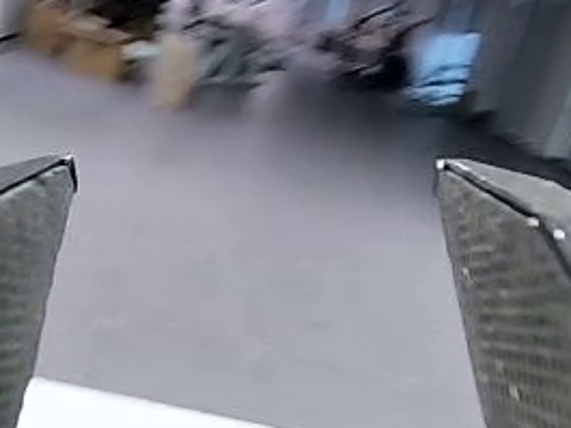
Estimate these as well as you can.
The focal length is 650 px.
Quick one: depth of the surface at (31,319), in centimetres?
Roughly 9.0 centimeters
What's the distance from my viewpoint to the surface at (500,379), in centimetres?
Roughly 8.0 centimeters
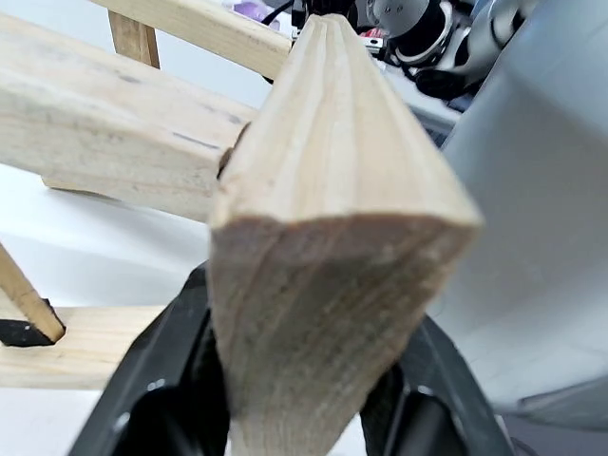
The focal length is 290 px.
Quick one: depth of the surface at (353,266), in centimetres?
Roughly 10.0 centimeters
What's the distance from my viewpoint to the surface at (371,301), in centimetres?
Roughly 10.3 centimeters
